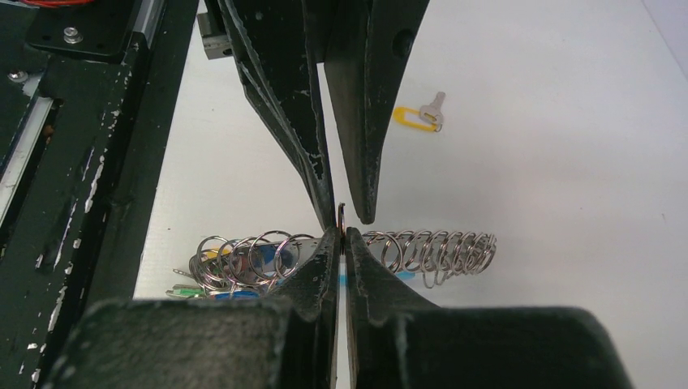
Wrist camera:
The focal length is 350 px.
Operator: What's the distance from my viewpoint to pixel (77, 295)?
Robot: The camera is 0.234m from pixel (77, 295).
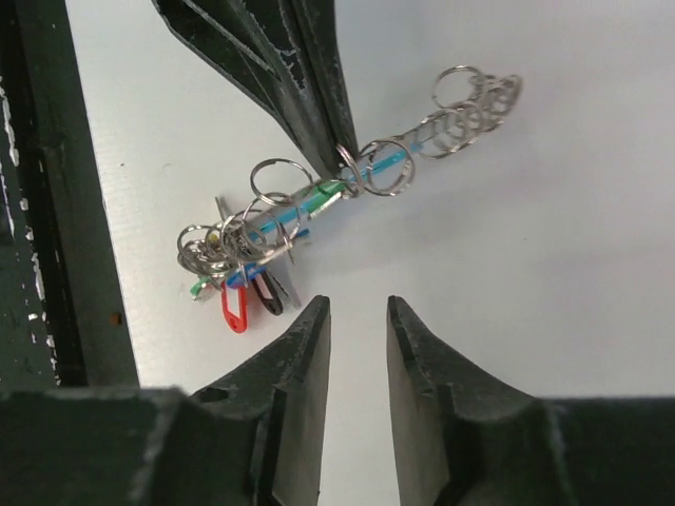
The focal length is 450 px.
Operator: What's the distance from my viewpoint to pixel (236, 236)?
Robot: The camera is 0.207m from pixel (236, 236).
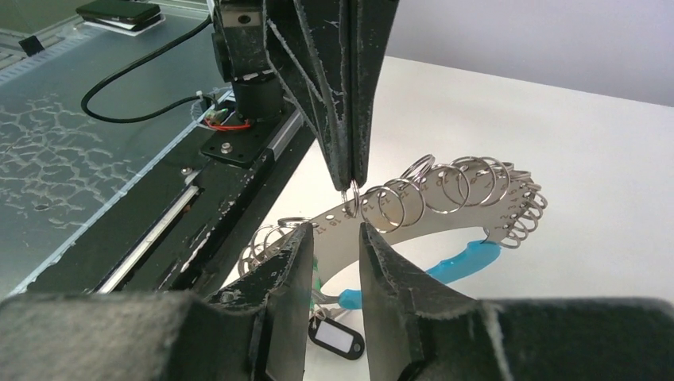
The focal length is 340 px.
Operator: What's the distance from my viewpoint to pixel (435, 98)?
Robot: The camera is 0.516m from pixel (435, 98).
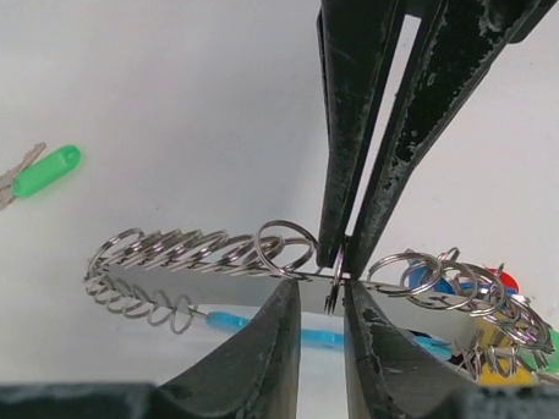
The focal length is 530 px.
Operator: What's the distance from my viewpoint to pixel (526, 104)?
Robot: The camera is 0.295m from pixel (526, 104).
